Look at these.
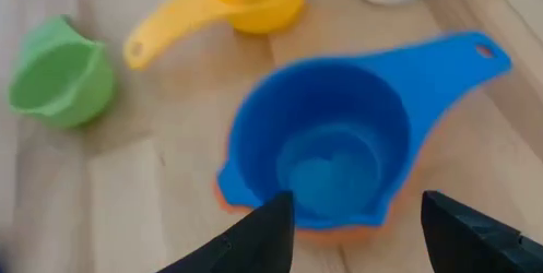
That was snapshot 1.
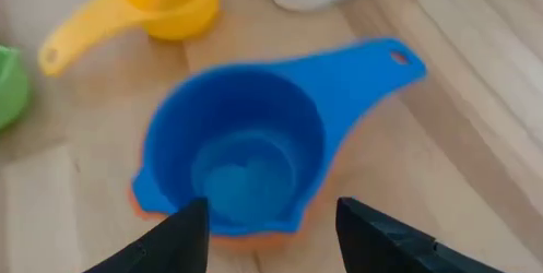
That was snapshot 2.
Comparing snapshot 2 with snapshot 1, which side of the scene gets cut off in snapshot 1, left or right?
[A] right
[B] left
A
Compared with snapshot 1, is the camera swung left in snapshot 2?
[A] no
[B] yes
A
